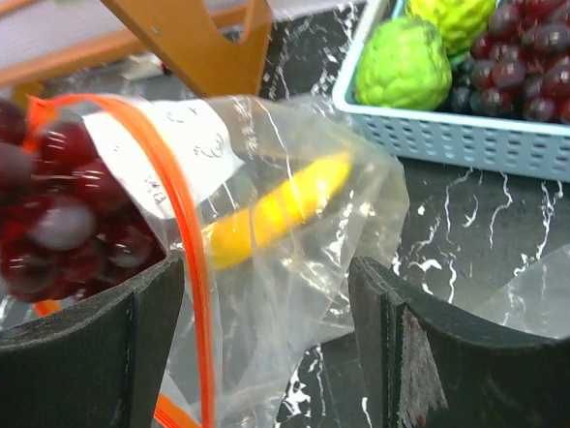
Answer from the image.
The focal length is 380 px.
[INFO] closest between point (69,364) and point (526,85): point (69,364)
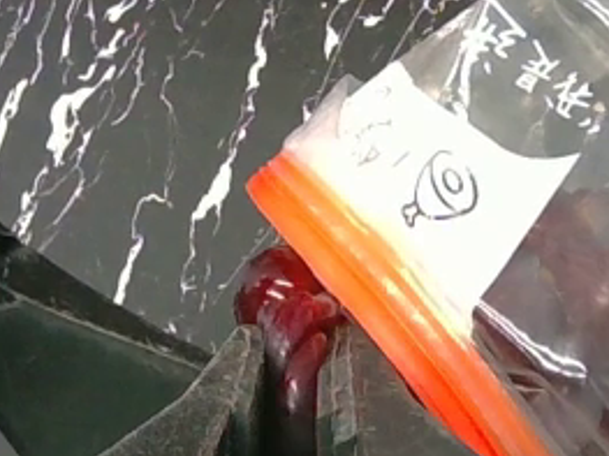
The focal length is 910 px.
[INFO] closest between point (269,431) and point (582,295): point (269,431)
